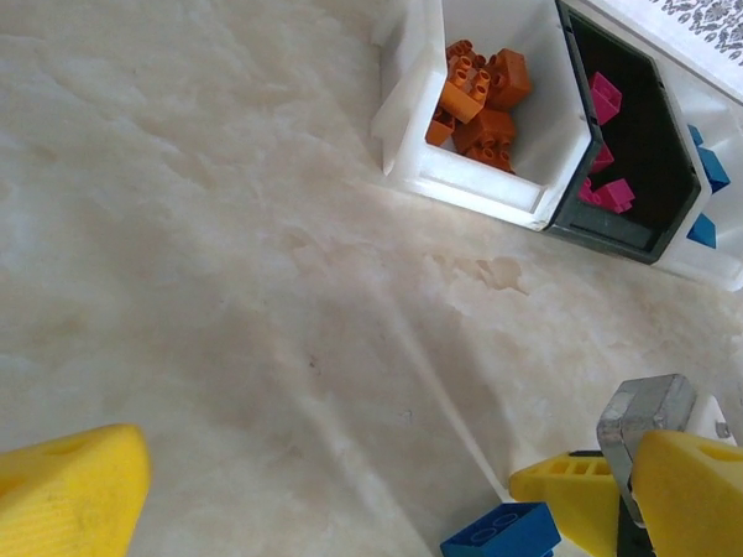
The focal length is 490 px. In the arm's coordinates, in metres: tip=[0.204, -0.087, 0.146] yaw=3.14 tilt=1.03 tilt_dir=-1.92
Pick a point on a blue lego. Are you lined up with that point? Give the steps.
Blue lego: at (517, 536)
Spot straight below the gripper: (222, 492)
Offset right in the image ≈ 0.130 m
Offset up in the image ≈ -0.016 m
Image right, in the arm's axes = (cos(yaw), sin(yaw)) = (cos(3.14), sin(3.14)) = (-1.000, 0.002)
Image up, in the arm's axes = (-sin(yaw), cos(yaw)) = (-0.002, -1.000)
Move = offset right × image right + offset up × image up = 0.130 × (-1.000, 0.002) + (-0.016) × (-0.002, -1.000) = (-0.130, 0.016) m
Goal = tip + move = (0.204, -0.087) + (-0.130, 0.016) = (0.074, -0.071) m
Length of the move = √((-0.130)² + 0.016²) = 0.131 m
Lined up (within 0.02 m)? 0.131 ≥ 0.02, so no
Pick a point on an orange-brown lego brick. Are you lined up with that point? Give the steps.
Orange-brown lego brick: at (509, 88)
Spot straight below the gripper: (222, 492)
Offset right in the image ≈ 0.142 m
Offset up in the image ≈ 0.259 m
Image right, in the arm's axes = (cos(yaw), sin(yaw)) = (cos(3.14), sin(3.14)) = (-1.000, 0.002)
Image up, in the arm's axes = (-sin(yaw), cos(yaw)) = (-0.002, -1.000)
Move = offset right × image right + offset up × image up = 0.142 × (-1.000, 0.002) + 0.259 × (-0.002, -1.000) = (-0.143, -0.259) m
Goal = tip + move = (0.204, -0.087) + (-0.143, -0.259) = (0.061, -0.346) m
Length of the move = √((-0.143)² + (-0.259)²) = 0.296 m
Lined up (within 0.02 m)? 0.296 ≥ 0.02, so no
